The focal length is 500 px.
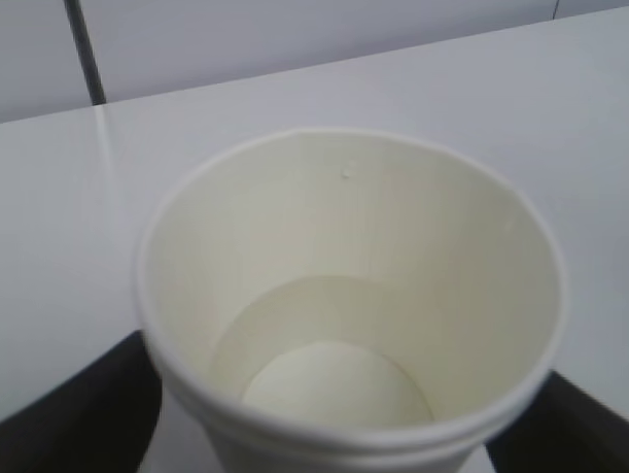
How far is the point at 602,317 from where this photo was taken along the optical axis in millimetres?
182

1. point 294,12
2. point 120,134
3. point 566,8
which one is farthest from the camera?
point 566,8

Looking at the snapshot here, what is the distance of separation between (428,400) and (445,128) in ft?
0.574

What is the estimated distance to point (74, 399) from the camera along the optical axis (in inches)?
3.44

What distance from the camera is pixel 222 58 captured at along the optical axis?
328mm

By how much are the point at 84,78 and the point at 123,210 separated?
119mm

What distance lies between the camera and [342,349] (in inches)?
6.65

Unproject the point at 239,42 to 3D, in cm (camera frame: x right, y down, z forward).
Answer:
(-4.9, -12.6, 32.7)

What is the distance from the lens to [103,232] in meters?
0.213

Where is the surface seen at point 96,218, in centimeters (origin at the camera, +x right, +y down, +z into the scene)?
(-9.4, -0.8, 21.9)

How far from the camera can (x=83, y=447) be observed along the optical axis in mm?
85

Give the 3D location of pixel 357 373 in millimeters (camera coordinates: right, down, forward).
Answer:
(14, 44, 163)

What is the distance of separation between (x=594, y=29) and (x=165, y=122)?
353 mm

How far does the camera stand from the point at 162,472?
139 mm

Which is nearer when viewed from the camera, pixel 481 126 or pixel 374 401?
pixel 374 401

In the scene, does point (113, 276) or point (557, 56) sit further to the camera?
point (557, 56)

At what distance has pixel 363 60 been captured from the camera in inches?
14.01

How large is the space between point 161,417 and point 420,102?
0.234 meters

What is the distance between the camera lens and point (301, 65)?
0.359m

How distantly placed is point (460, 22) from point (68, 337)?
14.52 inches

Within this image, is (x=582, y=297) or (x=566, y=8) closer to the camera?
(x=582, y=297)

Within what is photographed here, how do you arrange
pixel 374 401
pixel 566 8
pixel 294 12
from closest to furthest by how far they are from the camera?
1. pixel 374 401
2. pixel 294 12
3. pixel 566 8

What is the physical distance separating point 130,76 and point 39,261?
152 mm
